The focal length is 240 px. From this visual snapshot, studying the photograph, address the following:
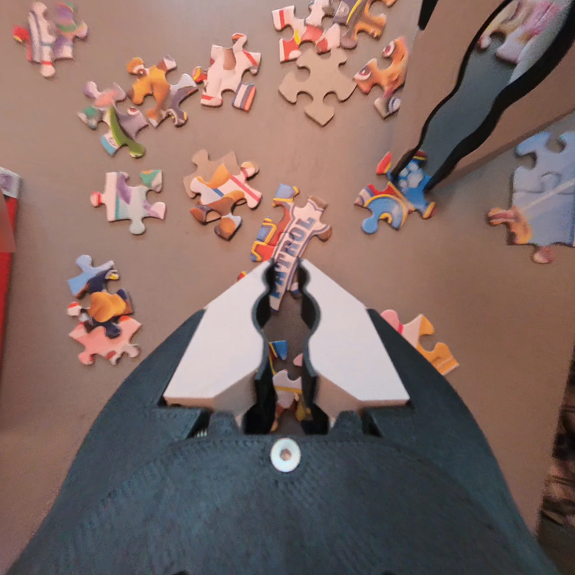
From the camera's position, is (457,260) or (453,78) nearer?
(453,78)

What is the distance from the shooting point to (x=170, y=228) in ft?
0.529

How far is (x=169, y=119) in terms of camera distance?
162mm

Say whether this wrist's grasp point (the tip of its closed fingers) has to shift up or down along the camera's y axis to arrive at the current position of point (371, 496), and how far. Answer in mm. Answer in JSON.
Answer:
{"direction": "down", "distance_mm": 53}

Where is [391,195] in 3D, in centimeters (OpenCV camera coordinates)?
(6.5, -5.8, 15.2)

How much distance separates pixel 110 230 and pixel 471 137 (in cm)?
21.9

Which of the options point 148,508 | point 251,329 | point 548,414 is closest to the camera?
point 148,508

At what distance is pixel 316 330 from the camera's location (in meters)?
0.085

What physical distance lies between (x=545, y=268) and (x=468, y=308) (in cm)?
5.1

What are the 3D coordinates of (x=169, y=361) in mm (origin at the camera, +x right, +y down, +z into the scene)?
(-36, 23, 73)

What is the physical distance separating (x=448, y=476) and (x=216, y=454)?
0.156 ft

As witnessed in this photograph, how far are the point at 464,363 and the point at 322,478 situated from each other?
146 millimetres

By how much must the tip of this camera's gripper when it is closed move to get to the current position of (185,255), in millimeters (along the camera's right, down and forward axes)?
(-68, -6, 9)

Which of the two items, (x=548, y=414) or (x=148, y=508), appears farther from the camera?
(x=548, y=414)

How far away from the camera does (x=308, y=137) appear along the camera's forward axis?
0.156 metres

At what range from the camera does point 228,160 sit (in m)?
0.158

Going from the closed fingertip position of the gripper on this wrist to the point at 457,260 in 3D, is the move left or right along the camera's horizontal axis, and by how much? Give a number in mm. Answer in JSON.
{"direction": "right", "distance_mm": 105}

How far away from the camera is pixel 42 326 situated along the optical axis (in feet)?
0.541

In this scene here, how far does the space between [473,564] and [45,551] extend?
69mm

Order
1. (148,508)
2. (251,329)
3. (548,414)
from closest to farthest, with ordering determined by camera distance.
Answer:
(148,508)
(251,329)
(548,414)

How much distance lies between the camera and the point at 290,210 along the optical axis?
15.6 cm

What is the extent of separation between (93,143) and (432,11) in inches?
7.88

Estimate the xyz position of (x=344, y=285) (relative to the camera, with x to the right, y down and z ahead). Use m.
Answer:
(0.036, -0.001, 0.154)

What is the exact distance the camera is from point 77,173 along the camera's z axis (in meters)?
0.165

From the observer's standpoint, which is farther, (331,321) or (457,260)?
(457,260)

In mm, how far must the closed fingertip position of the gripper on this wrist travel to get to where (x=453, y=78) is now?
111

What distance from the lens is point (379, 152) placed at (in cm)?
15.3
